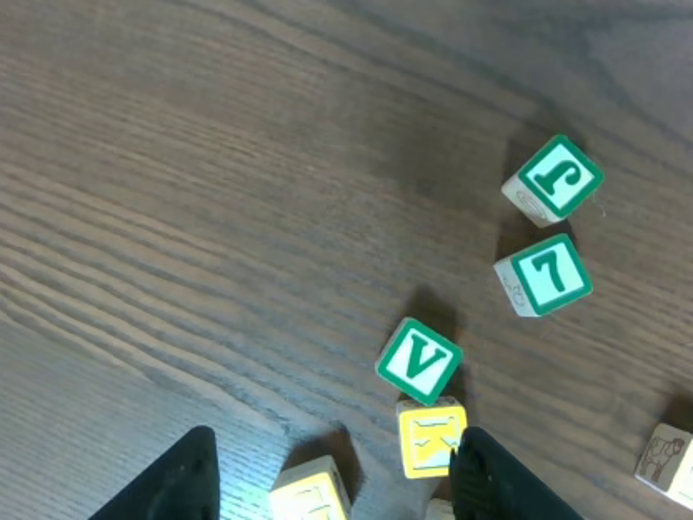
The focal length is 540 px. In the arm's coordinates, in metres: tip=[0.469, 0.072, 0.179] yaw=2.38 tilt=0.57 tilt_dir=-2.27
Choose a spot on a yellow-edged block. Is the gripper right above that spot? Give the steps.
Yellow-edged block: at (432, 424)
Spot straight below the gripper: (342, 373)
Gap right in the image ~ 0.042 m
Gap up in the image ~ -0.019 m
Image right, in the arm's axes = (cos(yaw), sin(yaw)) = (cos(2.38), sin(2.38)) = (-0.724, 0.690)
Image up, in the arm's axes = (-sin(yaw), cos(yaw)) = (-0.690, -0.724)
Move = gap right * image right + gap up * image up = 0.042 * (-0.724, 0.690) + (-0.019) * (-0.690, -0.724) = (-0.017, 0.043) m
Target = tip + move = (0.469, 0.072) + (-0.017, 0.043) = (0.452, 0.115) m
Length of the move = sqrt((-0.017)**2 + 0.043**2) = 0.046 m
Lined up (within 0.02 m)? 0.046 >= 0.02, so no
